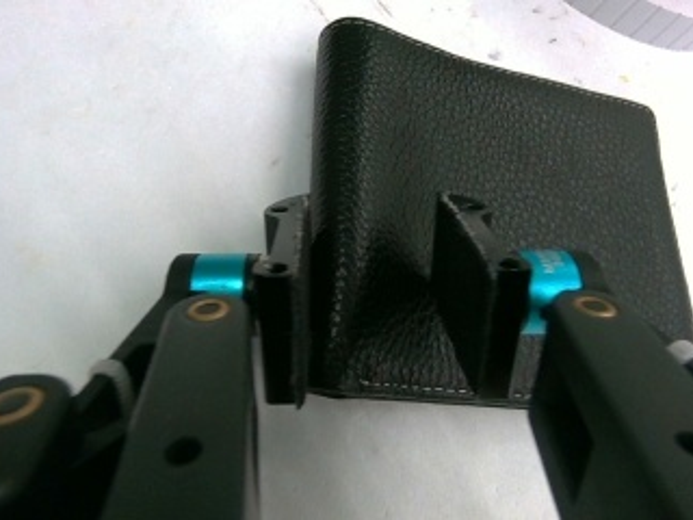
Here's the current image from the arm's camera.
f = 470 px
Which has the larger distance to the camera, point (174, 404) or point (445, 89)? Farther: point (445, 89)
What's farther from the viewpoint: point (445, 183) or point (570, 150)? Point (570, 150) is further away.
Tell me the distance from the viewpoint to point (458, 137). It's roughly 120 mm from the lens.
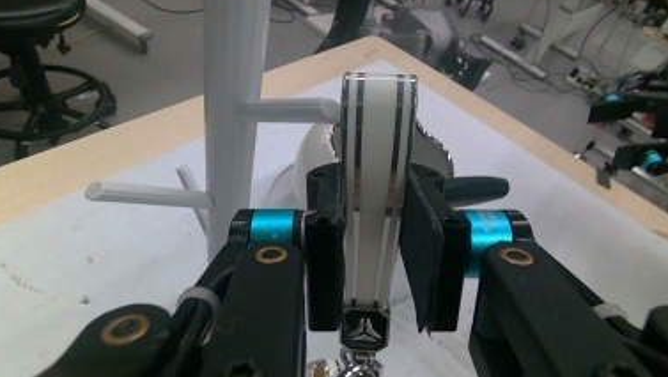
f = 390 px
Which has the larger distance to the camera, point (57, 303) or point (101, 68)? Farther: point (101, 68)
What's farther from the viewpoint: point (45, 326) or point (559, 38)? Point (559, 38) is further away.
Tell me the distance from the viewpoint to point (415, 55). It's roughly 1955 mm from the lens.
